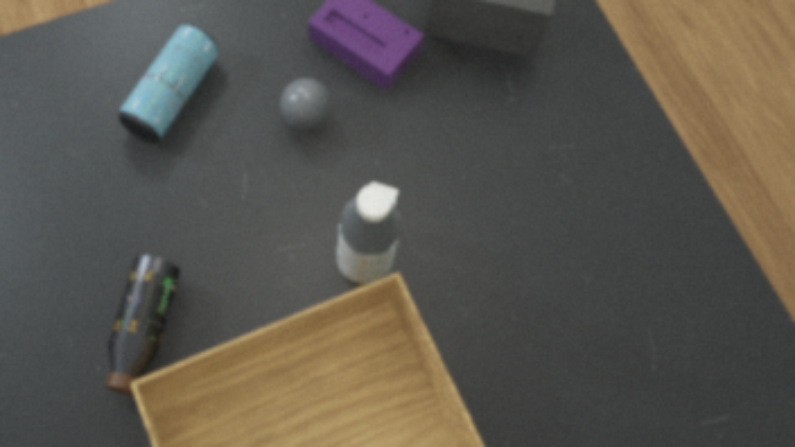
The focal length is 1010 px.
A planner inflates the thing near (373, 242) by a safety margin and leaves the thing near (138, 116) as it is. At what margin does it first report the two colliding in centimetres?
23
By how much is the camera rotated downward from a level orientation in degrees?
67
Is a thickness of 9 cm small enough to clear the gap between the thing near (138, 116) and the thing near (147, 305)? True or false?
true
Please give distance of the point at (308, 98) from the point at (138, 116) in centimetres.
18
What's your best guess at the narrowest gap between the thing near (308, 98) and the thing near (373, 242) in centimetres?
13
